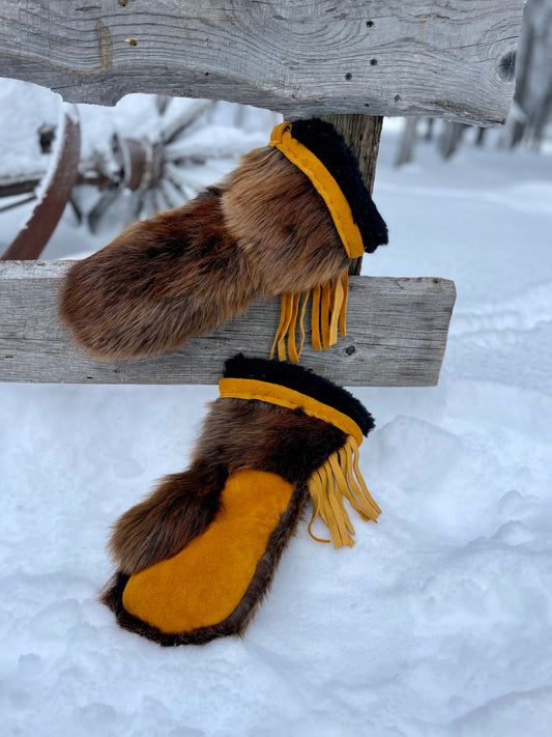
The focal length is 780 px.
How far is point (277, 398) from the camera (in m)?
0.849
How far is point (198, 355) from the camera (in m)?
0.901
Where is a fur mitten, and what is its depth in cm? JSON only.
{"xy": [233, 253], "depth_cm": 79.2}
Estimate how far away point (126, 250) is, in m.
0.795
